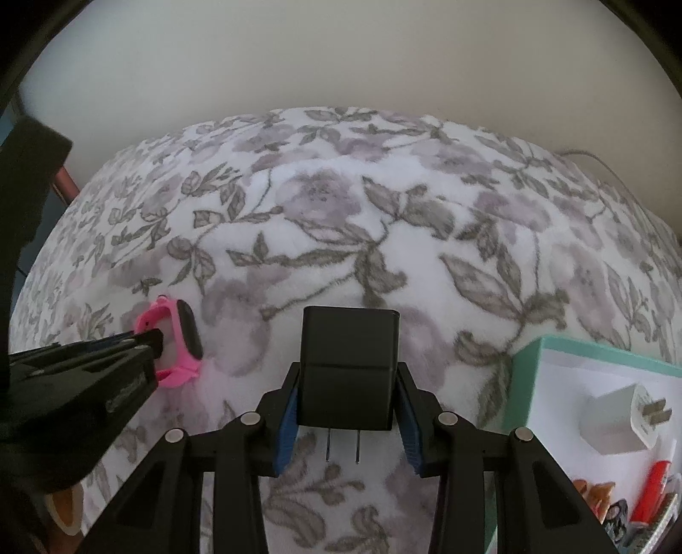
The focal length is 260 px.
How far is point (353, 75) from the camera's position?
9.89 inches

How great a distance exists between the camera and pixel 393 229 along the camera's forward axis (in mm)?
166

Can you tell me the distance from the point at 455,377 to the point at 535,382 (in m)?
0.044

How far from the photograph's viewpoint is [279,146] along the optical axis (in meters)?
0.237

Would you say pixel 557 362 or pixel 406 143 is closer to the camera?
pixel 557 362

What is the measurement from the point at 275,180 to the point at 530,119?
328 mm

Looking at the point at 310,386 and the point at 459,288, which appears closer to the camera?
the point at 310,386

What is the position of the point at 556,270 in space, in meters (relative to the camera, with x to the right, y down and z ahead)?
(0.147, -0.021, 0.139)

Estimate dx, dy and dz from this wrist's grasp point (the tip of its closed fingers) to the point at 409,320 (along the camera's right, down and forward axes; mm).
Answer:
(33, -26, 8)

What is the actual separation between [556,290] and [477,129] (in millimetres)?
217

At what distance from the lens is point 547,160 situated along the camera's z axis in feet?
0.668

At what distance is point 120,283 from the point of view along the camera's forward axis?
0.170 m

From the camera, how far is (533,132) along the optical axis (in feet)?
0.745

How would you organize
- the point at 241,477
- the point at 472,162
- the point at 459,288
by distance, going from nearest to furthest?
the point at 241,477
the point at 459,288
the point at 472,162

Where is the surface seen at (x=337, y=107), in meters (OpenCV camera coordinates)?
(-0.010, -0.251, 0.275)

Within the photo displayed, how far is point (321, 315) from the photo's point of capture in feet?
0.351

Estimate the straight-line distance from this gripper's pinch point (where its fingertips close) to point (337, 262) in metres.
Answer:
0.066

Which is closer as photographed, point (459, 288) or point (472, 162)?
point (459, 288)

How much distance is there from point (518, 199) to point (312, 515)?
25.9 cm

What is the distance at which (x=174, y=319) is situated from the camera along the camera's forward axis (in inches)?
5.16

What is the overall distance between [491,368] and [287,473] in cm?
11.7

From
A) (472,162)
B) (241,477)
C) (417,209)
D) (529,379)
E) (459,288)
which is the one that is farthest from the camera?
(472,162)

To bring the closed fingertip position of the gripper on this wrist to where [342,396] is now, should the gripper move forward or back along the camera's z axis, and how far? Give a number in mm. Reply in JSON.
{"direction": "back", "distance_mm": 32}

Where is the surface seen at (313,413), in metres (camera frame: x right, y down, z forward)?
(-0.013, 0.044, 0.096)

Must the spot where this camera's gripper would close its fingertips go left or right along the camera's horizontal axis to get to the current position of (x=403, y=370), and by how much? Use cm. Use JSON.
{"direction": "right", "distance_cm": 2.3}

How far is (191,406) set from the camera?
124 millimetres

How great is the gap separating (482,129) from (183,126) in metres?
0.521
